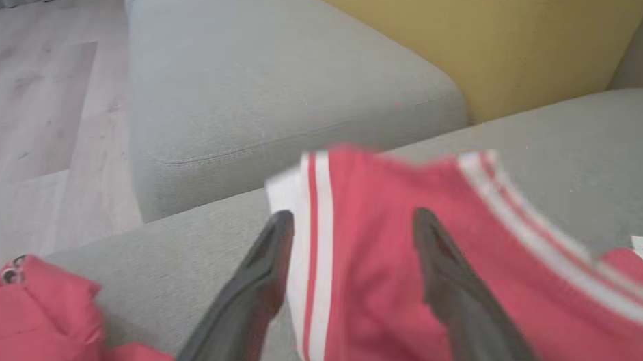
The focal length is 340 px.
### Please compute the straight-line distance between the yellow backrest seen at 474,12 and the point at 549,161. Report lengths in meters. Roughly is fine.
I'd say 0.36 meters.

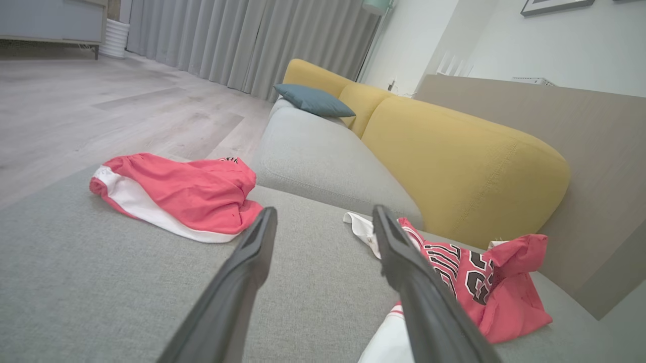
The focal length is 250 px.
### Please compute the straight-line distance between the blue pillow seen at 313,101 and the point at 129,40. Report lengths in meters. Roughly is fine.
I'd say 3.08 meters.

